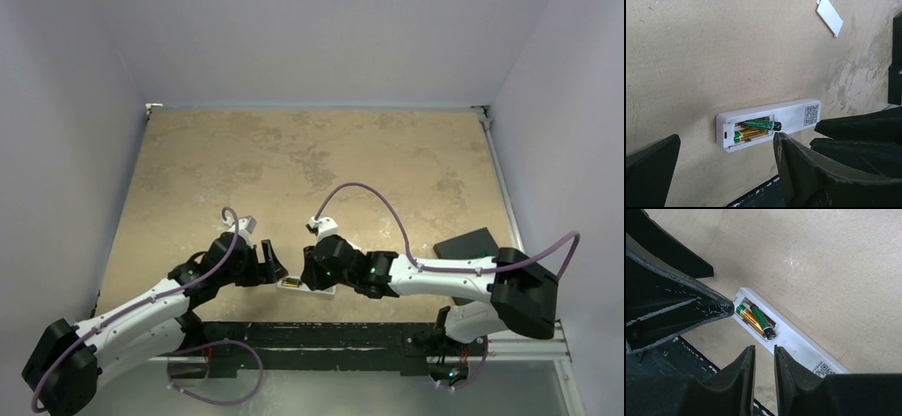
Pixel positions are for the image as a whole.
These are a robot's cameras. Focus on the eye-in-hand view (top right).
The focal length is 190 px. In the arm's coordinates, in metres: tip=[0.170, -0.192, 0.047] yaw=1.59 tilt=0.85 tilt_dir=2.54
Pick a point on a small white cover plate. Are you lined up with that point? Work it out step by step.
Small white cover plate: at (829, 16)
Going straight down, the gripper lands at: (708, 123)
Offset right in the image ≈ 0.177 m
Offset up in the image ≈ 0.124 m
Image right, in the arm's axes = (cos(yaw), sin(yaw)) = (cos(1.59), sin(1.59)) = (-0.019, 1.000)
Image up, in the arm's axes = (-sin(yaw), cos(yaw)) = (-1.000, -0.019)
Move = offset right × image right + offset up × image up = 0.177 × (-0.019, 1.000) + 0.124 × (-1.000, -0.019) = (-0.127, 0.175) m
Target = tip + move = (0.170, -0.192) + (-0.127, 0.175) = (0.043, -0.017) m
Length of the move = √((-0.127)² + 0.175²) = 0.216 m
Lined up (within 0.02 m)? 0.216 ≥ 0.02, so no
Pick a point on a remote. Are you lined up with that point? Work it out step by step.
Remote: at (792, 114)
Going straight down, the gripper lands at: (708, 123)
Offset right in the image ≈ 0.098 m
Offset up in the image ≈ 0.001 m
Image right, in the arm's axes = (cos(yaw), sin(yaw)) = (cos(1.59), sin(1.59)) = (-0.019, 1.000)
Image up, in the arm's axes = (-sin(yaw), cos(yaw)) = (-1.000, -0.019)
Move = offset right × image right + offset up × image up = 0.098 × (-0.019, 1.000) + 0.001 × (-1.000, -0.019) = (-0.003, 0.098) m
Target = tip + move = (0.170, -0.192) + (-0.003, 0.098) = (0.167, -0.094) m
Length of the move = √((-0.003)² + 0.098²) = 0.098 m
Lined up (within 0.02 m)? 0.098 ≥ 0.02, so no
